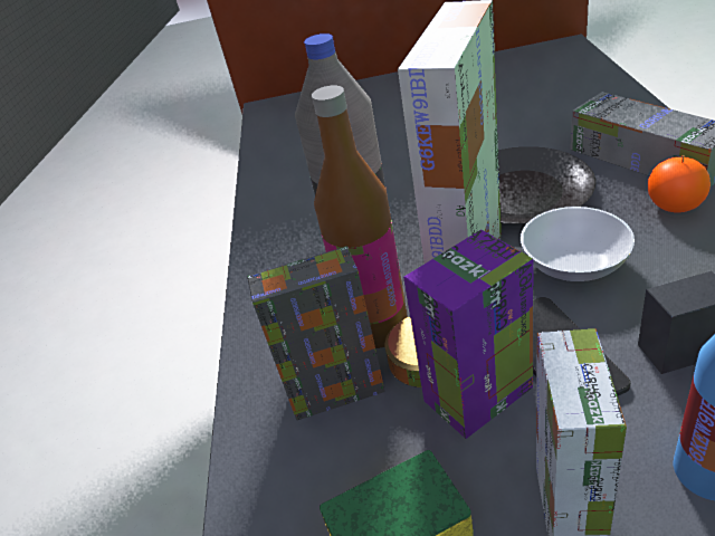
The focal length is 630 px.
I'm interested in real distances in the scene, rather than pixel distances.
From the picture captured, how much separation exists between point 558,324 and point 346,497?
31.3 centimetres

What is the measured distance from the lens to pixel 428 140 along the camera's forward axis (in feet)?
1.98

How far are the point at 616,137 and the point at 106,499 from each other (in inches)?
55.48

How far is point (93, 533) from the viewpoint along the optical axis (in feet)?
4.91

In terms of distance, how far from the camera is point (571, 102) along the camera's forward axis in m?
1.12

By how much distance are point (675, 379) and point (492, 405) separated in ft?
0.62

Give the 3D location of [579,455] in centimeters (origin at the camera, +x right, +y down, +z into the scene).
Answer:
(14.9, 12.5, 42.1)

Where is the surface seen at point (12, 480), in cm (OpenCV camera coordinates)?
(-89.9, 55.5, 166.0)

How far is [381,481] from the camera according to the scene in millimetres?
555

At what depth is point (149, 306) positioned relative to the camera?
6.999 ft

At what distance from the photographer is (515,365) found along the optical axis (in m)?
0.61

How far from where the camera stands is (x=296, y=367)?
62.9cm

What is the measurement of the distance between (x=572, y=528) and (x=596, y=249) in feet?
1.35

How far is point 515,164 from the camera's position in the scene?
97.6 cm

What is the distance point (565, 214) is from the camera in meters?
0.82

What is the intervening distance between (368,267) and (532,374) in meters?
0.20

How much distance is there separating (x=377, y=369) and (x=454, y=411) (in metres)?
0.09

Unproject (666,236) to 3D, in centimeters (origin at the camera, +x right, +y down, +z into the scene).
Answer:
(39.4, -4.1, 80.0)
